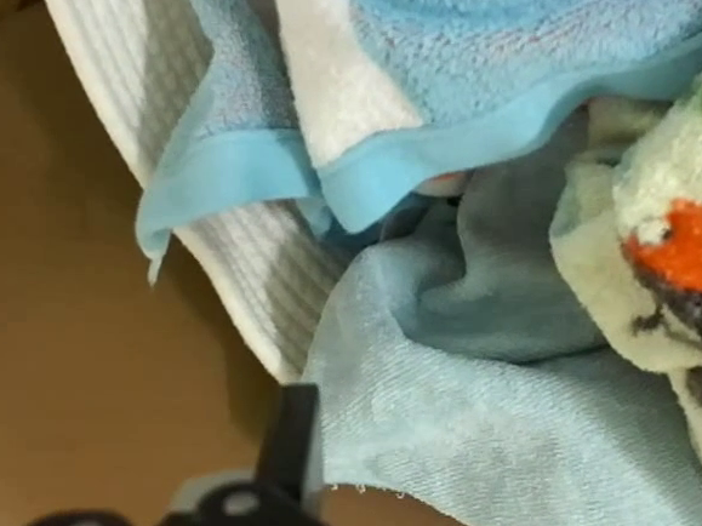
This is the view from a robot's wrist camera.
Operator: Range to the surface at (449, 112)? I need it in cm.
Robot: Approx. 26.7 centimetres
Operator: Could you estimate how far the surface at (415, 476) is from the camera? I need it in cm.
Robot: Approx. 32.2 centimetres
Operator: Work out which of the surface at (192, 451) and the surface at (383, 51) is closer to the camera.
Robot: The surface at (383, 51)
